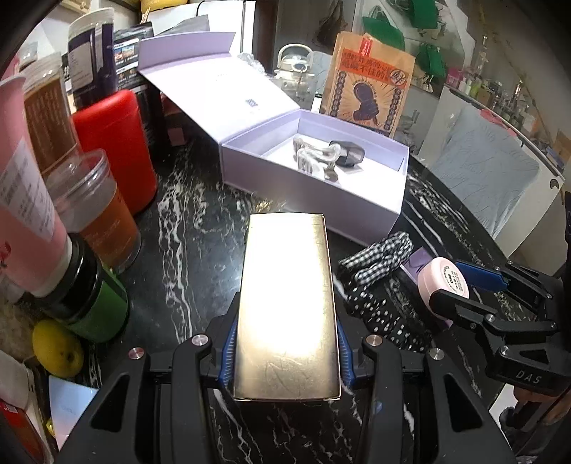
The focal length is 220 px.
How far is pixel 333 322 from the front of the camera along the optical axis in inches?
3.56

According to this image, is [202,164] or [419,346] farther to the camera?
[202,164]

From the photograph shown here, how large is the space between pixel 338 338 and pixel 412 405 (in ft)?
0.45

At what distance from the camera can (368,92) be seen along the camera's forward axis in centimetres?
31.8

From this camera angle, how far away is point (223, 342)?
0.08 meters

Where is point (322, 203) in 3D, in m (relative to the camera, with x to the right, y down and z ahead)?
(0.040, -0.040, 0.227)

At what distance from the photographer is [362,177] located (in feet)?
1.05

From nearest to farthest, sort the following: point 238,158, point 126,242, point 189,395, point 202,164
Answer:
point 189,395
point 126,242
point 238,158
point 202,164

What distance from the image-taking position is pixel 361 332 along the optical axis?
3.30 inches

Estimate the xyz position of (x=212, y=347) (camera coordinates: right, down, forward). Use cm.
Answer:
(-2.8, 4.1, 7.5)

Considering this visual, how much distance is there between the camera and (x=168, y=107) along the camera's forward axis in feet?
0.95

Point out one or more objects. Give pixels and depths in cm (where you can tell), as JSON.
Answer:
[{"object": "lemon", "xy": [57, 348]}, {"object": "red canister", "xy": [114, 146], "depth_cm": 16.1}, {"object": "black marble table", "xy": [186, 257], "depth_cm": 20.4}, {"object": "long gold box", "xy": [288, 303], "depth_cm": 9.5}, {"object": "compact", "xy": [444, 282], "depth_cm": 12.4}]

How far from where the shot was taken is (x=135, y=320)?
0.15 metres

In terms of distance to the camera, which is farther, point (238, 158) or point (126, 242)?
point (238, 158)

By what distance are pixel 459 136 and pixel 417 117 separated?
57.43 inches

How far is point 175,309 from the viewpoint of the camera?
169 millimetres

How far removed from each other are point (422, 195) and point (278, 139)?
27.0cm

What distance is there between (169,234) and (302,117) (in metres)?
0.33
